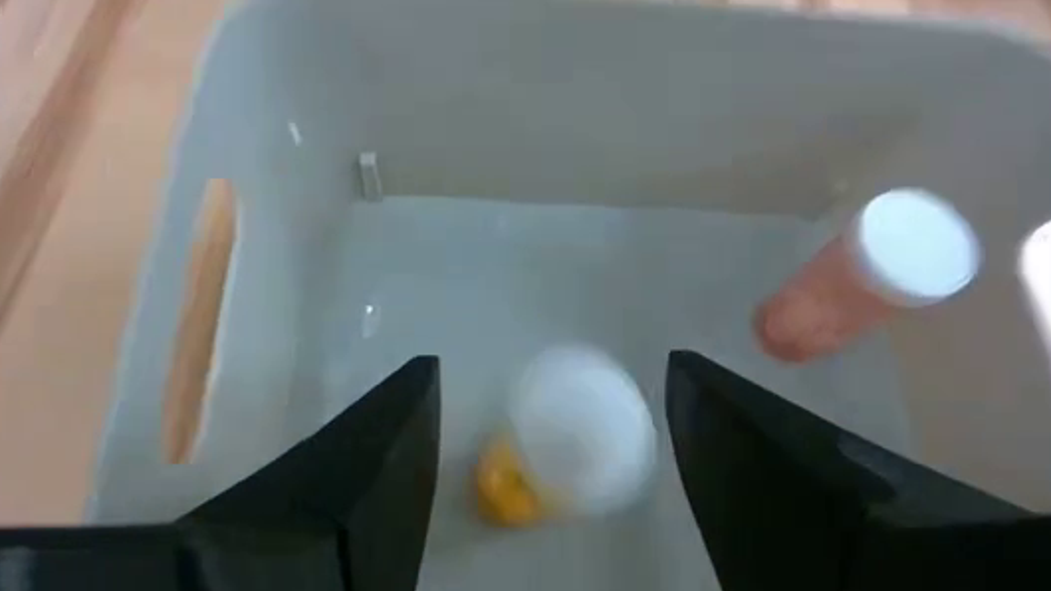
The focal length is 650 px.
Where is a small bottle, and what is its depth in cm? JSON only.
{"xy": [895, 264], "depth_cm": 13.8}
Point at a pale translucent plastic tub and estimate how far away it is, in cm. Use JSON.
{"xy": [631, 145], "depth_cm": 18.1}
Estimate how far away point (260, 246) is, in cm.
14.6
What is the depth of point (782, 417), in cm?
8.0
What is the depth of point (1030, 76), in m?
0.148
